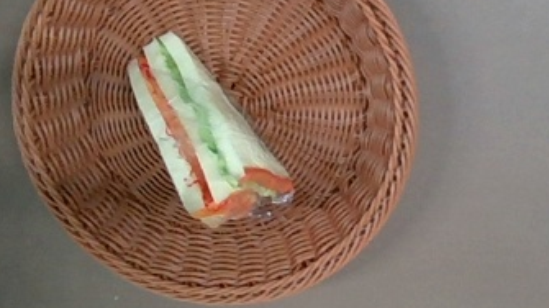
the sandwich grip opening: 6.2 cm
the basket at (353, 36) → the sandwich at (205, 133) length: 13.4 cm
